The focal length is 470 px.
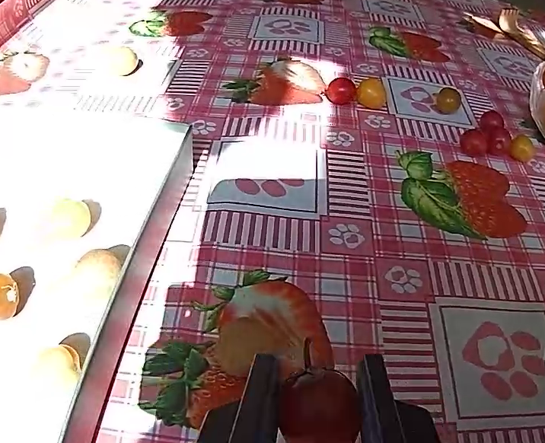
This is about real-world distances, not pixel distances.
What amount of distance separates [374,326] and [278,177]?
0.371 feet

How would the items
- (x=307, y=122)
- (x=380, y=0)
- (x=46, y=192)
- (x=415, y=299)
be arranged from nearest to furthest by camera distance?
(x=415, y=299), (x=46, y=192), (x=307, y=122), (x=380, y=0)

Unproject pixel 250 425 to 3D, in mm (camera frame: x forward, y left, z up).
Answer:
(80, 5, -37)

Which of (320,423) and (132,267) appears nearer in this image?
(320,423)

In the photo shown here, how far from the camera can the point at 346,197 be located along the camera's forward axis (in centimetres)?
27.5

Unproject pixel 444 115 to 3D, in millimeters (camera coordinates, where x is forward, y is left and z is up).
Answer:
(355, -137, 87)

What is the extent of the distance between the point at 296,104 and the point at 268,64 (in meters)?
0.070

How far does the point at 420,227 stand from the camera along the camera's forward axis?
0.261 meters

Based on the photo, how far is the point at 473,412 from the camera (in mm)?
180

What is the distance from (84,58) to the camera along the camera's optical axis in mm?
399

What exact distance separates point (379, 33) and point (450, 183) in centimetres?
25.2

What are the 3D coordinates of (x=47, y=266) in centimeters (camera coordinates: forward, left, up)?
(22.2, 11.6, -2.2)

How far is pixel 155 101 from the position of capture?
34.3 centimetres

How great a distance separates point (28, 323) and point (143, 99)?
204 millimetres

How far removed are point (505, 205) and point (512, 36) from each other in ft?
1.221

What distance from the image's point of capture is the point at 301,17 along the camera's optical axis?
478mm

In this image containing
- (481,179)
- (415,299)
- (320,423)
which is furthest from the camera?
(481,179)

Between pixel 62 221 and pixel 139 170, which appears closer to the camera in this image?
pixel 62 221

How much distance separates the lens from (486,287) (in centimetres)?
23.1

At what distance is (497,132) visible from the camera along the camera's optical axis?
312 mm

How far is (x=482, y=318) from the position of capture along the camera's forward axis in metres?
0.217

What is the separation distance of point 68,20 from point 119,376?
43.0 cm

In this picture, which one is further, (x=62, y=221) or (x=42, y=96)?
(x=42, y=96)
